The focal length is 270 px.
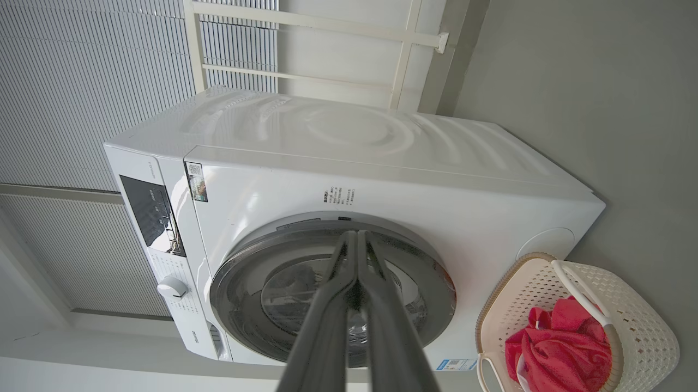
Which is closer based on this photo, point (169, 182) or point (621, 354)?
point (621, 354)

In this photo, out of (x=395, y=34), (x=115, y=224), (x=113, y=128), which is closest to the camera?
(x=395, y=34)

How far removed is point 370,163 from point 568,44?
0.510m

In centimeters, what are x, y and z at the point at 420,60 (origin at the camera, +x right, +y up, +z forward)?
(31.4, 56.2, 111.7)

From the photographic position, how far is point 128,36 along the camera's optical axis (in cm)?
109.0

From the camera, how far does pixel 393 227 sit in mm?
427

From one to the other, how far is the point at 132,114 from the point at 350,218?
1.403 meters

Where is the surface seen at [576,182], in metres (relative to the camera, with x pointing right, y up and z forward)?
(0.414, 0.021, 0.466)

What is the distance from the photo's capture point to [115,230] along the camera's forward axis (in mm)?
1649

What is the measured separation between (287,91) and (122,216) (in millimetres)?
1285

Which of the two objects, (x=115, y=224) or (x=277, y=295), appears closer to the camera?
(x=277, y=295)

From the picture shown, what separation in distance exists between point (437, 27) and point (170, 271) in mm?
1231

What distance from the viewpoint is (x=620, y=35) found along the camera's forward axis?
42.4cm

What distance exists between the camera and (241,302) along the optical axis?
51.3 centimetres

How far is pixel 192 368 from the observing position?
1.928m

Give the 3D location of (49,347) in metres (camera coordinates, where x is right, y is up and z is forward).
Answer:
(-2.182, -1.140, 1.843)

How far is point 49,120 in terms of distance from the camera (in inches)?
49.97

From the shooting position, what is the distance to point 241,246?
0.427m

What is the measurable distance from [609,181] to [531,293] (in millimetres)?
237

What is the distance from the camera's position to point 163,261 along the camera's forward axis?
1.684 feet

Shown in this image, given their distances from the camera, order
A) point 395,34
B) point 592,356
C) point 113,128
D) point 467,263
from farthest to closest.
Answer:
1. point 113,128
2. point 395,34
3. point 467,263
4. point 592,356

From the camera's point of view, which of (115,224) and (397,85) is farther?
(115,224)

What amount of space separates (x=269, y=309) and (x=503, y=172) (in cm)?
53.3
